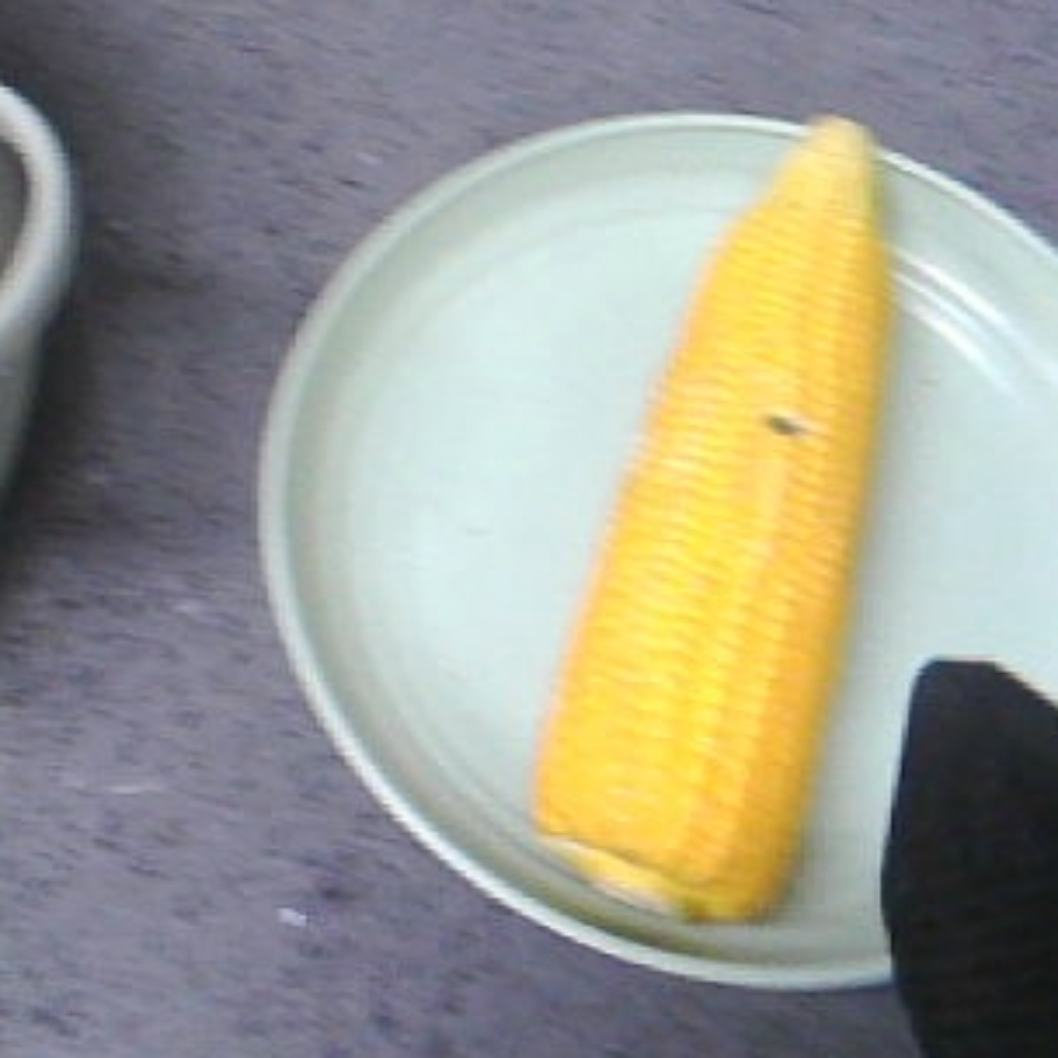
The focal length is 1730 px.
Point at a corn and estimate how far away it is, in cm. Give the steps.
Position in the image: (680, 749)
Edges: (623, 487), (858, 539)
Size in pixels = √((858 - 623)² + (539 - 487)²) = 241 px
Actual size ≈ 4.6 cm
Depth = focal length × actual size / size in pixels = 1730 × 4.6 / 241 = 33.0 cm
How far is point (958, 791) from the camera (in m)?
0.111
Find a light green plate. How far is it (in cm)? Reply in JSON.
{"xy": [471, 370], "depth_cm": 39.9}
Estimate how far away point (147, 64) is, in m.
0.464
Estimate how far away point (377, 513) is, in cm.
38.2
